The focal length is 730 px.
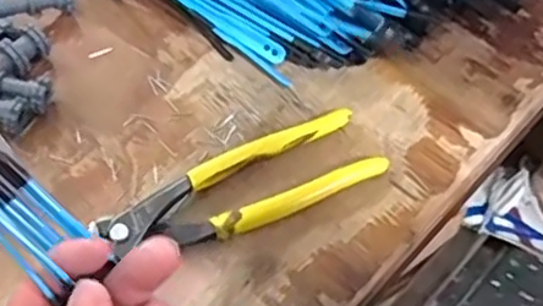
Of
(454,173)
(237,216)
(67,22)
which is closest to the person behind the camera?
(237,216)

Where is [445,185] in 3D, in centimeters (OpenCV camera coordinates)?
(9.8, 1.8, 42.1)

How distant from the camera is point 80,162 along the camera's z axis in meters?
0.412

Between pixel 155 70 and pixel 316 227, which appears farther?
pixel 155 70

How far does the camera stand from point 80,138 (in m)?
0.422

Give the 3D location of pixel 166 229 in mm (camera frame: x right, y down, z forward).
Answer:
(-56, 41, 387)

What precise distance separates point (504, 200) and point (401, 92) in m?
0.676

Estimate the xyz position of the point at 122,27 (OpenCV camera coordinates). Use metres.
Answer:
(-0.098, -0.083, 0.476)

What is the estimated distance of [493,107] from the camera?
0.457 meters

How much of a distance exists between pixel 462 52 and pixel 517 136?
0.219ft

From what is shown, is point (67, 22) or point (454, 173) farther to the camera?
point (67, 22)

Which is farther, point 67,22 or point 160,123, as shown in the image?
point 67,22

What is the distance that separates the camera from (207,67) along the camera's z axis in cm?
46.2

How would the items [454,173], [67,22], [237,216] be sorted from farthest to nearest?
[67,22]
[454,173]
[237,216]

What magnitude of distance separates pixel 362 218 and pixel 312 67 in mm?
110

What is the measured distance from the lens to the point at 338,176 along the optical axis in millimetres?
414

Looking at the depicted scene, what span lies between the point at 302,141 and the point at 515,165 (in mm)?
753

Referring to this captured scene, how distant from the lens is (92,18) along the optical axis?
479 millimetres

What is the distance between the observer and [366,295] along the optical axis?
1.260ft

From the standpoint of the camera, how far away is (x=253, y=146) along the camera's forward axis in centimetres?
41.6

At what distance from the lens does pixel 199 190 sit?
0.403 meters

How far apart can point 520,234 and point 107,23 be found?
786mm

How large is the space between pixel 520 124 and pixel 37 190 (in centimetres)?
29.6
